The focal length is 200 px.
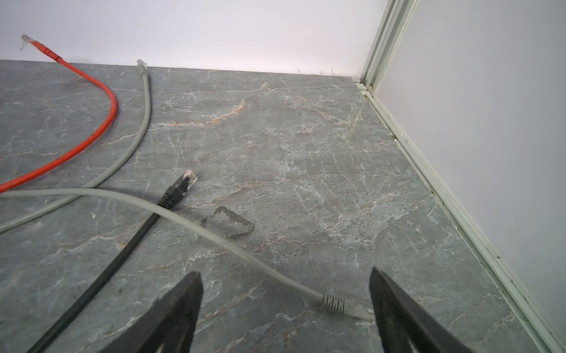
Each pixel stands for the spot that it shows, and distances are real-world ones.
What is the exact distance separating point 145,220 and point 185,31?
323 millimetres

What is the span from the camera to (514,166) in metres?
0.22

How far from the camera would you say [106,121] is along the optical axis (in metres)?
0.24

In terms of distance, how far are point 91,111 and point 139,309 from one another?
0.828 feet

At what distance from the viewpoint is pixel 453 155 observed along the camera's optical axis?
28.9cm

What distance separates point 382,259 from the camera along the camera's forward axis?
0.587ft

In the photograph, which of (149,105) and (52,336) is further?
(149,105)

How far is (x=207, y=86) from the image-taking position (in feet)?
1.07

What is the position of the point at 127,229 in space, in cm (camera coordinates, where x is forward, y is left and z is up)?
(17.0, 13.6, -4.8)

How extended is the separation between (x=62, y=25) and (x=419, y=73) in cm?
58.6

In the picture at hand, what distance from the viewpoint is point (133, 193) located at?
19.2cm

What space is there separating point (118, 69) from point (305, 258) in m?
0.41

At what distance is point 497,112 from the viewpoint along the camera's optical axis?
0.24 m

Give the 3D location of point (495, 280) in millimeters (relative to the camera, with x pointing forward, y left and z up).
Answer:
(189, -199, -100)

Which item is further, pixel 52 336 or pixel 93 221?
pixel 93 221

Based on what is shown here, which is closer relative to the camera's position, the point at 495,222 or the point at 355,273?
the point at 355,273

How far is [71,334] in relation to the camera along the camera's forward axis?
0.413 ft

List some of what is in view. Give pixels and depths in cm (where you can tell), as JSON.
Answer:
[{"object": "red plug", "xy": [30, 40]}, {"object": "loose black plug", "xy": [183, 186], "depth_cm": 18.9}, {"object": "loose grey plug", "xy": [342, 305], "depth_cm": 14.0}]
